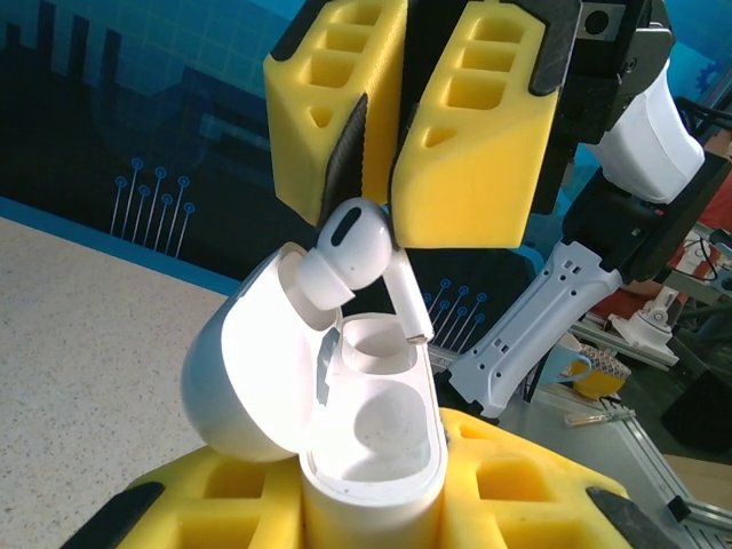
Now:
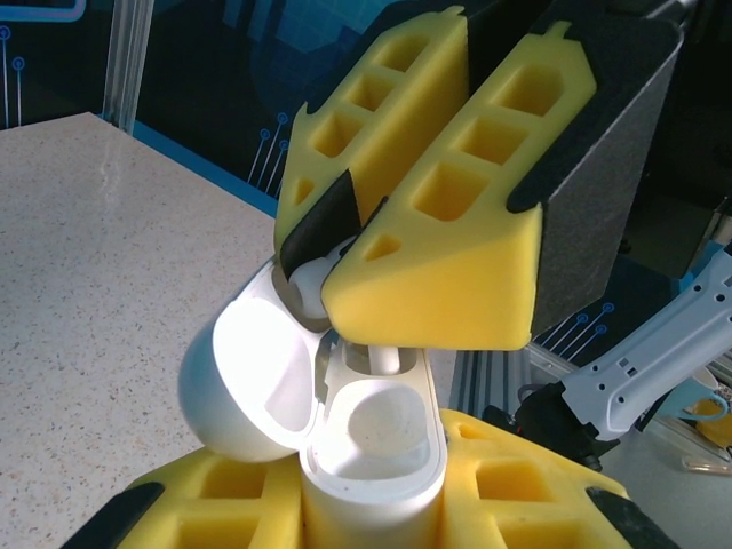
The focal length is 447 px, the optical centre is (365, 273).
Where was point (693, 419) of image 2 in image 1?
[570, 380]
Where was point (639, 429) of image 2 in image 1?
[527, 400]
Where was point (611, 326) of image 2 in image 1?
[487, 313]
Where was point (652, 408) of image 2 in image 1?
[534, 379]
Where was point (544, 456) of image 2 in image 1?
on the gripper
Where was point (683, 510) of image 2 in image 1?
hidden
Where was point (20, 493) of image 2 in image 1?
out of view
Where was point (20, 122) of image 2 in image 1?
out of view
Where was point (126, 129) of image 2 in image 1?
out of view
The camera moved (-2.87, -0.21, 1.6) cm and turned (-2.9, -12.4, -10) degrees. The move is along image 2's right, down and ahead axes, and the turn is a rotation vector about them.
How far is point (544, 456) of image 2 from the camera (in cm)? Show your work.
Same point in image 1: it moves with the camera, so can't triangulate
Estimated depth ≈ 7.0 cm
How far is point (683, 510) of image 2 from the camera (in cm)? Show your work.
Same point in image 1: hidden, so can't triangulate
Estimated depth ≈ 62.0 cm
